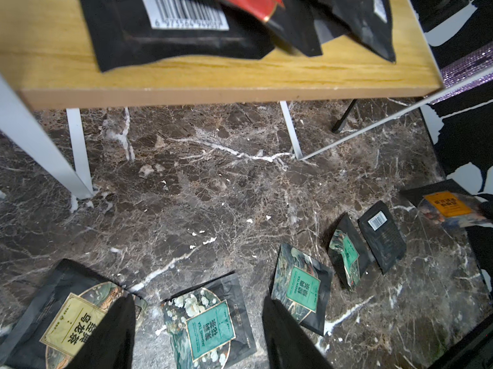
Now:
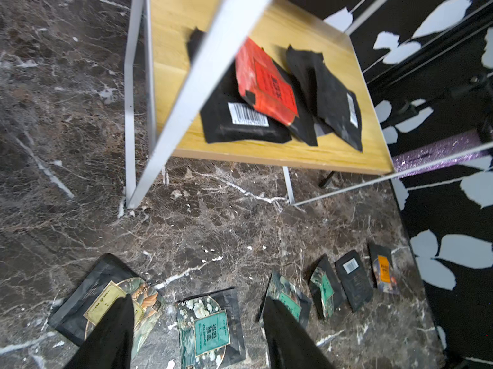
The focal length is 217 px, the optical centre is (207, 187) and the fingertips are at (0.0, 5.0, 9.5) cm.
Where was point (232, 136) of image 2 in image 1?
[155, 53]
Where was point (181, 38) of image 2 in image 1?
out of view
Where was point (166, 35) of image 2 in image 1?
out of view
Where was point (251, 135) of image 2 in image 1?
[194, 48]
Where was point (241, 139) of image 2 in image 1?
[173, 56]
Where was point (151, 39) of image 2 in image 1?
out of view
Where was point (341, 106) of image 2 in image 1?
out of view
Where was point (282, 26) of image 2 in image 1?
out of view
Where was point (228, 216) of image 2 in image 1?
[217, 187]
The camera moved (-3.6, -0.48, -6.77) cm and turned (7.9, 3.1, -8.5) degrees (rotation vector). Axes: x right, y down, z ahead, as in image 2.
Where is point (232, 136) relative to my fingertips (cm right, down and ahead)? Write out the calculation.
Same point in image 1: (155, 53)
Lens distortion: small
Without the rotation = (155, 53) rotated by (-7.9, -3.1, 8.5) degrees = (164, 84)
Shift in x = 164 − 232 = -68 px
Pixels from centre = 164 − 207 = -43 px
Depth = (focal length × move right − pixels from centre × move ahead) ÷ shift = (217 × (-3.6) − (-43) × (-6.77)) ÷ (-68) = (-781.2 − 291.11) ÷ (-68) = -1072.31 ÷ (-68) = 15.8 cm
Right of the camera ≈ 1.8 cm
Down from the camera ≈ -3.4 cm
Offset = (right, down, depth) − fingertips = (1.8, -3.4, 15.8) − (0.0, 5.0, 9.5) = (1.8, -8.4, 6.3) cm
Between the fingers? no
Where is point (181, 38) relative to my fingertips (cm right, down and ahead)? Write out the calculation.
Same point in image 1: out of view, so can't triangulate
Depth by eye ≈ 16.3 cm
Right of the camera ≈ -2.0 cm
Down from the camera ≈ -10.5 cm
Offset = (right, down, depth) − fingertips = (-2.0, -10.5, 16.3) − (0.0, 5.0, 9.5) = (-2.0, -15.5, 6.8) cm
Between the fingers? no
